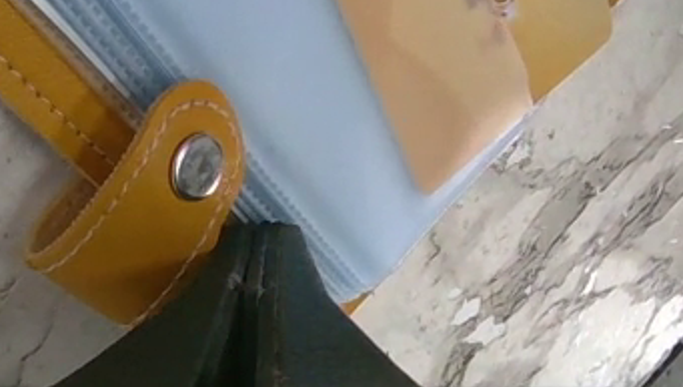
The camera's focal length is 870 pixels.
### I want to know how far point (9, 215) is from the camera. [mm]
126 mm

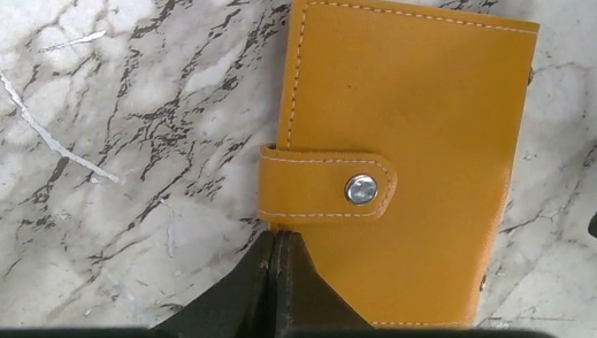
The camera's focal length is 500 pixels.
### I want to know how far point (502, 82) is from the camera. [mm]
147 mm

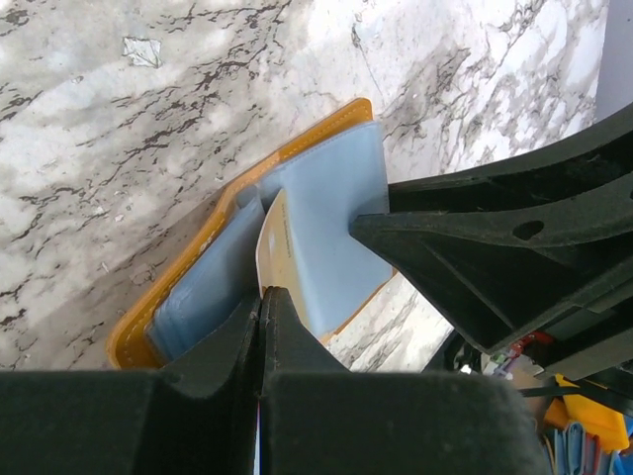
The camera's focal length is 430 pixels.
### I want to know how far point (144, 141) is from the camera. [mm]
128 mm

